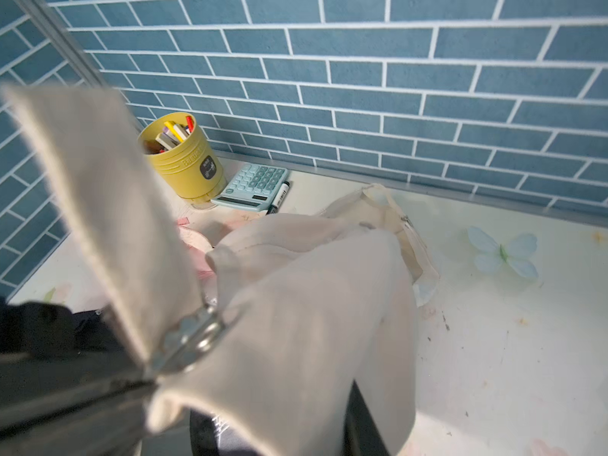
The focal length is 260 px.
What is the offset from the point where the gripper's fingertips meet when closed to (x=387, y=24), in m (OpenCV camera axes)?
(0.110, -0.312, 0.259)

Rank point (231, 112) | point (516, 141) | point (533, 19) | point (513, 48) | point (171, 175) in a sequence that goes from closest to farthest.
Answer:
point (533, 19) < point (513, 48) < point (516, 141) < point (171, 175) < point (231, 112)

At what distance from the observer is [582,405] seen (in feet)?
0.978

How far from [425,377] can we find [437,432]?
0.059 metres

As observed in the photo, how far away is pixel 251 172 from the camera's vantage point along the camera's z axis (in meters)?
0.603

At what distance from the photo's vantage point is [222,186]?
582 millimetres

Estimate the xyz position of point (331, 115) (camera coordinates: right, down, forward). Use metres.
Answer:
(0.054, -0.202, 0.500)

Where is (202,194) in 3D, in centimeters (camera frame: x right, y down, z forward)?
(-21.3, -6.5, 55.5)

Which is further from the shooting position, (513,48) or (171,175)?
(171,175)

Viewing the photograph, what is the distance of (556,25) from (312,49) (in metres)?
0.308

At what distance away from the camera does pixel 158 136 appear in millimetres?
511

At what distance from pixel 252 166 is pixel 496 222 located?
514 millimetres

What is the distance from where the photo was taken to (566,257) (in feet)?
1.296

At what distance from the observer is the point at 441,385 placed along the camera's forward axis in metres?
0.337

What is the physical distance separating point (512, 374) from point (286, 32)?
572mm

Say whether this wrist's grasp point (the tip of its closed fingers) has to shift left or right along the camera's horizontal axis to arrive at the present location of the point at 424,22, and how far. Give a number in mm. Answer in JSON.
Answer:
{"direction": "right", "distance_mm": 153}

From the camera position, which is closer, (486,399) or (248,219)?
(486,399)

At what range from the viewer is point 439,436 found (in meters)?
0.310

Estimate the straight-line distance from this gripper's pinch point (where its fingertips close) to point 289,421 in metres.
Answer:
0.037

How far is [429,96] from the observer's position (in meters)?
0.401

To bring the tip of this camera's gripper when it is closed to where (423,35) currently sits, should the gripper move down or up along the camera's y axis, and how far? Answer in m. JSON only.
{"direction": "up", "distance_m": 0.295}

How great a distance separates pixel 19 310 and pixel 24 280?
766 mm

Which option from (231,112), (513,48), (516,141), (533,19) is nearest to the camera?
(533,19)

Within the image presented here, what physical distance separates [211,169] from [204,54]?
201 mm

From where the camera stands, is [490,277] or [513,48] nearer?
[513,48]

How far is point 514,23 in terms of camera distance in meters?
0.300

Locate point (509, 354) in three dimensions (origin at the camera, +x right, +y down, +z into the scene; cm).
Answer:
(28.8, 16.5, 34.0)
